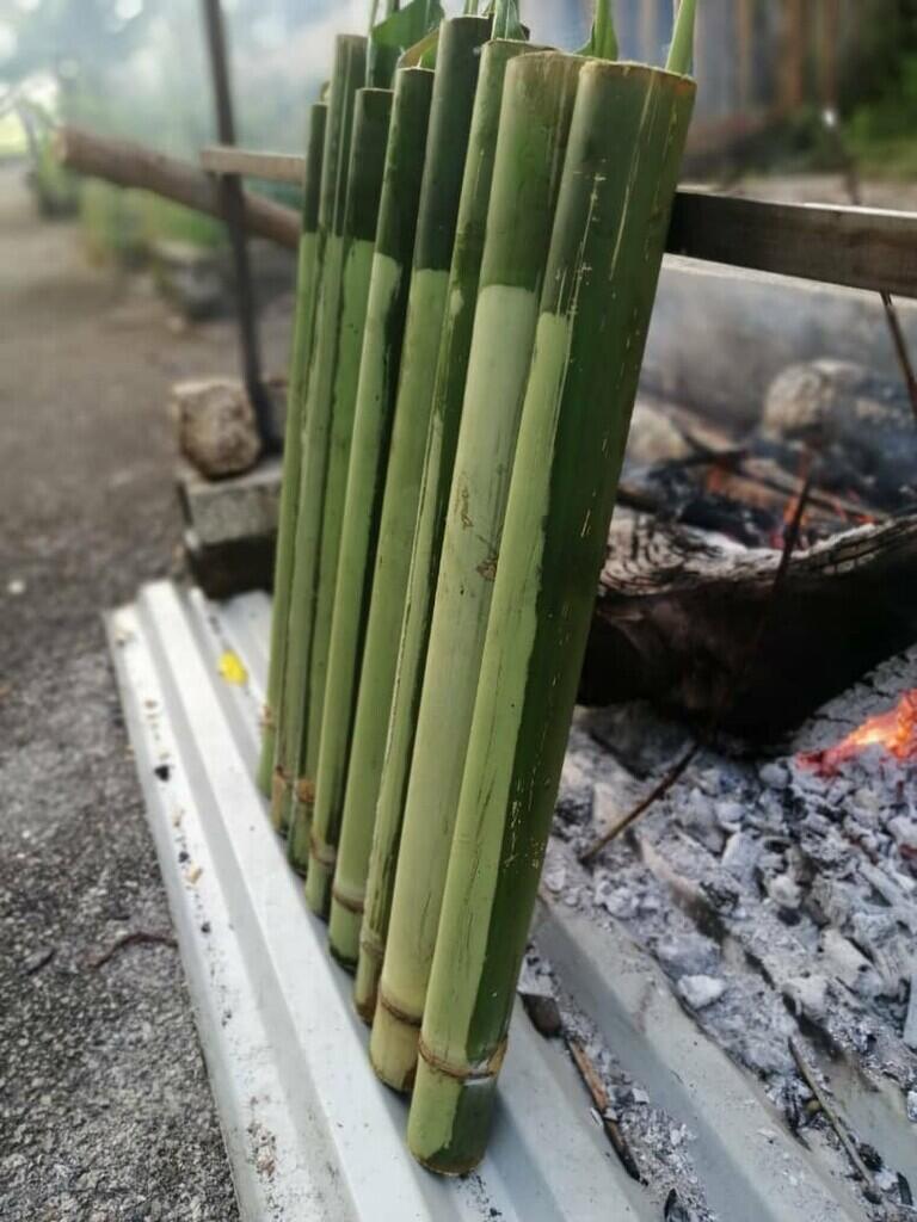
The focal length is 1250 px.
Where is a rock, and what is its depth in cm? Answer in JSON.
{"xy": [216, 425], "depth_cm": 146.5}
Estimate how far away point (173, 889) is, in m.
1.086
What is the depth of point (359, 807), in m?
0.925
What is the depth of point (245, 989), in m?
0.986
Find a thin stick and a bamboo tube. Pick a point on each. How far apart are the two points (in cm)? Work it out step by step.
Thin stick: pixel (733, 687), depth ≈ 100.0 cm
Bamboo tube: pixel (548, 582), depth ≈ 76.3 cm
Difference in the image plane ≈ 18.3 cm
Depth difference = 100.0 - 76.3 = 23.7 cm
Total distance = √(difference in the image plane² + depth difference²) = √(18.3² + 23.7²) = 29.9 cm
